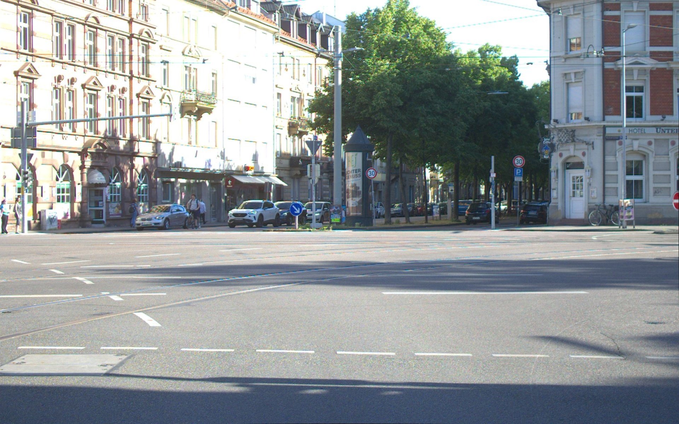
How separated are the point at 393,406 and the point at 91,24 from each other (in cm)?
6194

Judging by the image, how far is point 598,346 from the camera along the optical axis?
11.7 meters

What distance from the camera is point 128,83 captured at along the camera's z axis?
7176cm

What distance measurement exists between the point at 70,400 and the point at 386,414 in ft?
7.11

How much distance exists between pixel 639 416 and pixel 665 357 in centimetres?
297

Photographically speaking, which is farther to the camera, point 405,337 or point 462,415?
point 405,337

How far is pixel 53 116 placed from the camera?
63.3 m

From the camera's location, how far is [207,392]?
876cm

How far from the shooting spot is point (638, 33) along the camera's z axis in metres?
57.6

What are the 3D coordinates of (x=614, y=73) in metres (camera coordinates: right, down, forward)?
(13.16, -6.32, 57.45)

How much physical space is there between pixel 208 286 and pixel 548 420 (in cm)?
1059

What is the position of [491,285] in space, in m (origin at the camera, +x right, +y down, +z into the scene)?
(2.36, 1.18, 18.51)

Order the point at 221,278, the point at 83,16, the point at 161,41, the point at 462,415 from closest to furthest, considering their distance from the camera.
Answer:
the point at 462,415, the point at 221,278, the point at 83,16, the point at 161,41

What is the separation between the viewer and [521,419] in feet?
26.3

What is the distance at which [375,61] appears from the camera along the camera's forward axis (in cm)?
6767

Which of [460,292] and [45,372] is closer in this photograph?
[45,372]

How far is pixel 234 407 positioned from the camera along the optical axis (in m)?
8.30

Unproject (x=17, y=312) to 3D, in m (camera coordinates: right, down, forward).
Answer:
(-3.77, 1.23, 14.27)

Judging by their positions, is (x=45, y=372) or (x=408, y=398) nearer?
(x=408, y=398)

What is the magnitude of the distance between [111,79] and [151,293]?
54.5 metres

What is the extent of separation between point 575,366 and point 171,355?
3.51m

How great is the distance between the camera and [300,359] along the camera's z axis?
10.5 metres

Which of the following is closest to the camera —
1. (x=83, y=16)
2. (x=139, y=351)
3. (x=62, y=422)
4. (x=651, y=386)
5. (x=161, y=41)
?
(x=62, y=422)
